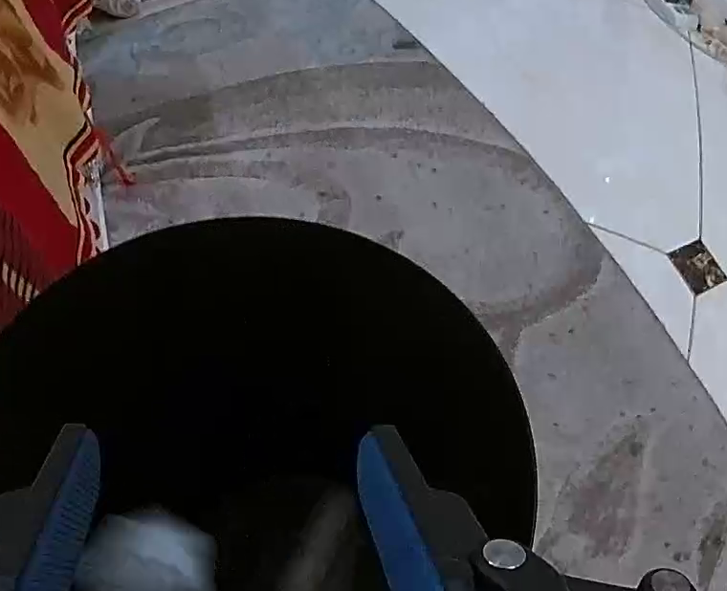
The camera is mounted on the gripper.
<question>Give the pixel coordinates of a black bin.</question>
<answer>column 243, row 300</answer>
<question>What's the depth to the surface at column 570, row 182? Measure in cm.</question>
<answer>86.7 centimeters</answer>
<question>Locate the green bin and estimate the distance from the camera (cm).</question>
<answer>Not found</answer>
